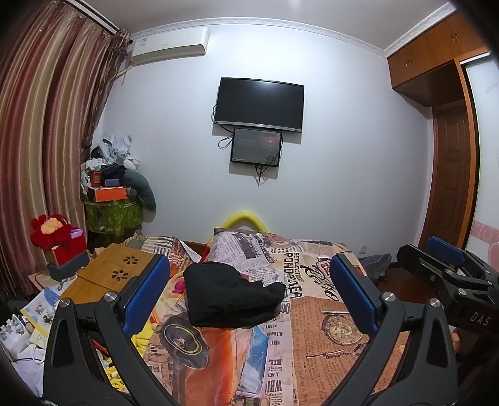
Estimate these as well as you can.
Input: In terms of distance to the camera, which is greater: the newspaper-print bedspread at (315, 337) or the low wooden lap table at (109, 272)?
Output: The low wooden lap table
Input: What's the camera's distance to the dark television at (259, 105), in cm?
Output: 143.5cm
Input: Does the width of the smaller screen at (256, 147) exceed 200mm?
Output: Yes
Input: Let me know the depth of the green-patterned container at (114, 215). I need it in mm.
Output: 1228mm
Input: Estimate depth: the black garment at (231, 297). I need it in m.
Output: 0.428m
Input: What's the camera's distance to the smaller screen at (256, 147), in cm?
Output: 149.4cm
